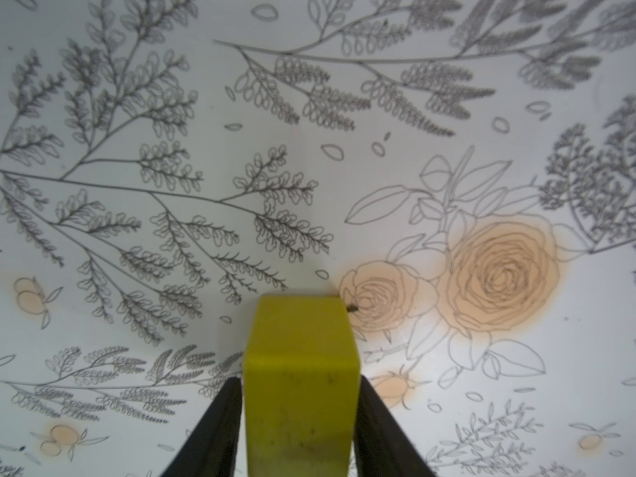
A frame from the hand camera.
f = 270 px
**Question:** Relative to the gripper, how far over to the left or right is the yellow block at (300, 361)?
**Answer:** 0.2 cm right or so.

